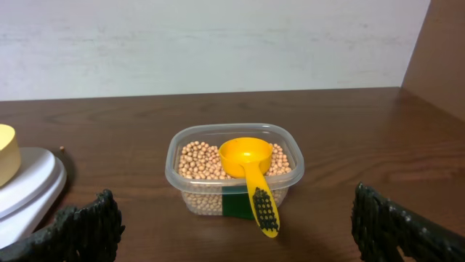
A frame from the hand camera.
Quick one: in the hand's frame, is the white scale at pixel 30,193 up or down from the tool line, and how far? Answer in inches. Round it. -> The up/down offset of the white scale at pixel 30,193 from the tool axis, in the gripper's own frame, is 4 inches down.
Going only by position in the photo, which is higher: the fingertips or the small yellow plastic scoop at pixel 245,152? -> The small yellow plastic scoop at pixel 245,152 is higher in the photo.
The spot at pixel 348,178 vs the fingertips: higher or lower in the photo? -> The spot at pixel 348,178 is higher in the photo.
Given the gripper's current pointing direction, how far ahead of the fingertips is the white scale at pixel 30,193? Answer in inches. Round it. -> 6 inches.
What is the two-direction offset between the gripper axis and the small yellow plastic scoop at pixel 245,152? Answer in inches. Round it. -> It's 1 inch to the right and 3 inches down in the gripper's frame.
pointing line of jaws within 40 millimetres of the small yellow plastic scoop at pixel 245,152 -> Nope
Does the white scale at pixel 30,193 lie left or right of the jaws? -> Looks like left.
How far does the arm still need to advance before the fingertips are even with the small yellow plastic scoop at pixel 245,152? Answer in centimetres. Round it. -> 19 centimetres.
